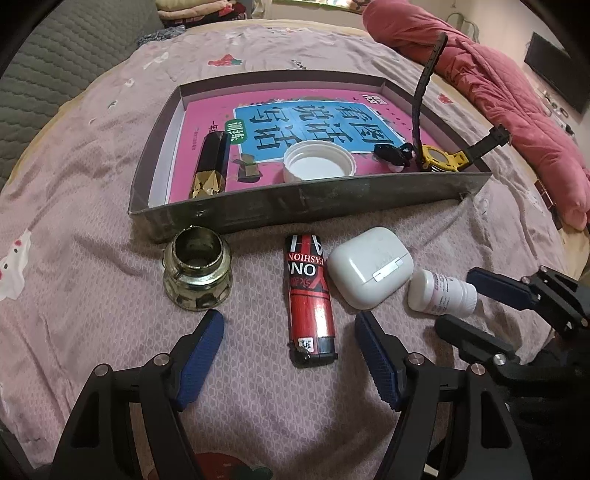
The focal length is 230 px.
Question: Seen from the camera, which direction should I sweep my arm to get from the black-gold tube over to the black clip: left or right?
Answer: right

Question: Put a dot at the midpoint of the black-gold tube and the black clip: is the black clip to the dot's left or right?
Answer: right

